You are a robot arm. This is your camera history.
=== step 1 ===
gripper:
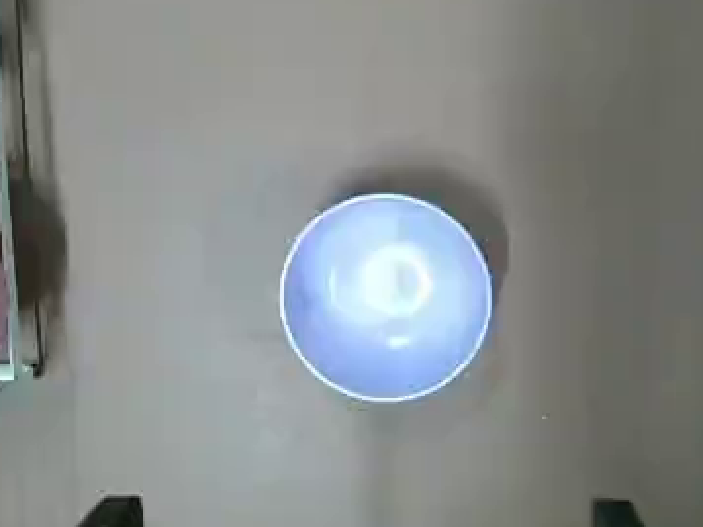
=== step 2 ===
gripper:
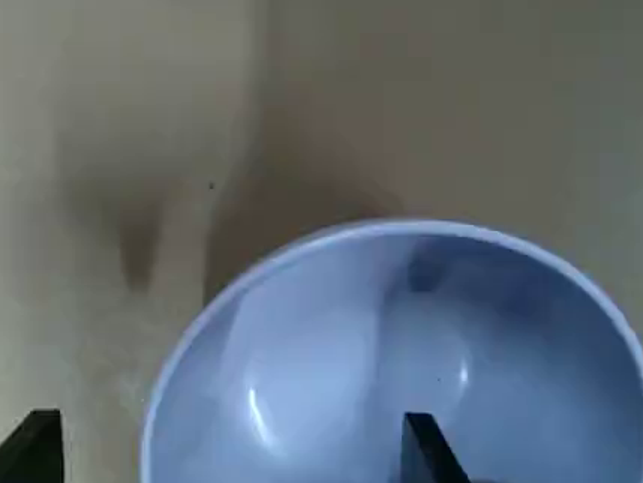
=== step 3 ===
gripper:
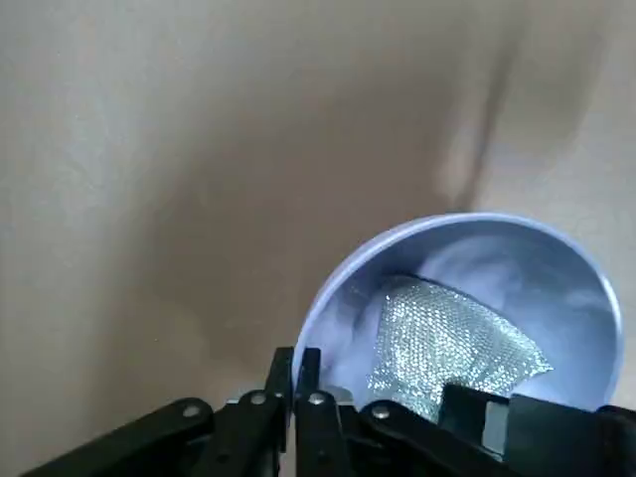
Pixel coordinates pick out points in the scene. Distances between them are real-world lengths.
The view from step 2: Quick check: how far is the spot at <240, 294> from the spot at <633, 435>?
Best guess: 11.2 cm.

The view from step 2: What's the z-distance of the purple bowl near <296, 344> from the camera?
About 18.9 cm from the camera.

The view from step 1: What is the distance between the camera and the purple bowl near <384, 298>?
Around 53.7 cm.

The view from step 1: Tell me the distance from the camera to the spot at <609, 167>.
Approximately 50.9 cm.

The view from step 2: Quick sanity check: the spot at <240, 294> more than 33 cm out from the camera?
No.

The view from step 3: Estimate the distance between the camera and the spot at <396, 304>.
Around 17.6 cm.

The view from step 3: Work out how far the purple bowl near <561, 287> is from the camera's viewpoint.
Around 15.5 cm.

